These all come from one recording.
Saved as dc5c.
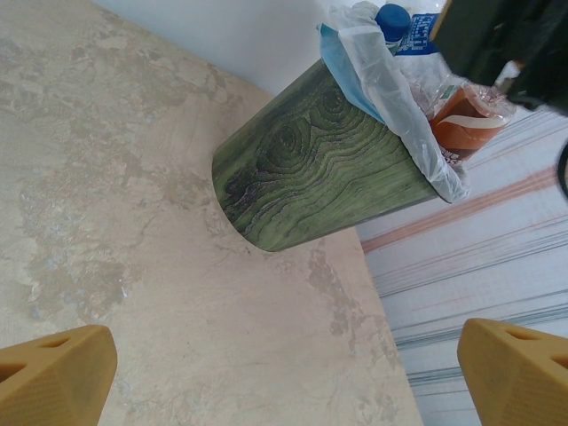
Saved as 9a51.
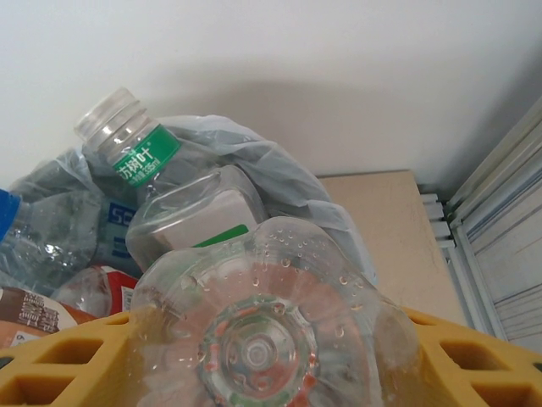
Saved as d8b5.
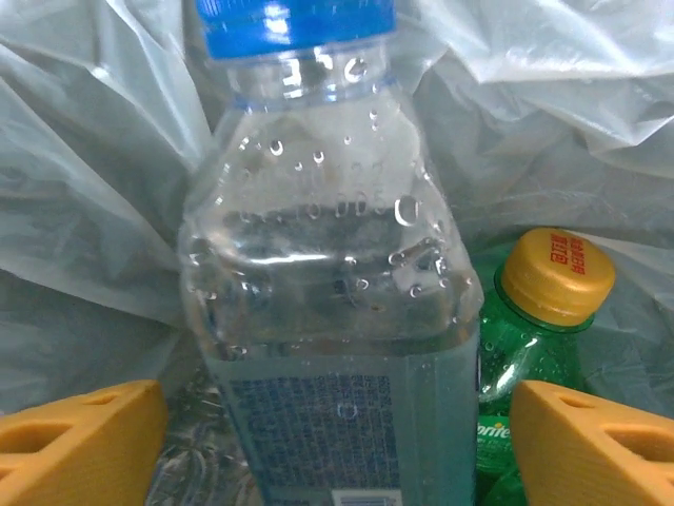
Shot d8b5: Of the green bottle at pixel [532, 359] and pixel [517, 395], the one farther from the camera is the green bottle at pixel [532, 359].
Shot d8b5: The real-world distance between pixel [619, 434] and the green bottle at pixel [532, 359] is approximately 3.0in.
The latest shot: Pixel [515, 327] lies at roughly 5.5in from the camera.
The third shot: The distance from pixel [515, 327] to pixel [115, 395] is 4.7in.
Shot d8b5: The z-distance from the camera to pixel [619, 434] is 2.8in.
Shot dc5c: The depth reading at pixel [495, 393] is 3.1in.
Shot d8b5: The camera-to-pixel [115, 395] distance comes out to 3.3in.
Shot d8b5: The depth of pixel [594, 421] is 2.8in.
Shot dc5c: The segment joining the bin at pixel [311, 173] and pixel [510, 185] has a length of 19.5in.
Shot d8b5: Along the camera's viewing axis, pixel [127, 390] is 3.3in out.
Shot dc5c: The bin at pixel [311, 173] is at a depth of 14.8in.
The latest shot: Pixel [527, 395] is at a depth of 3.4in.
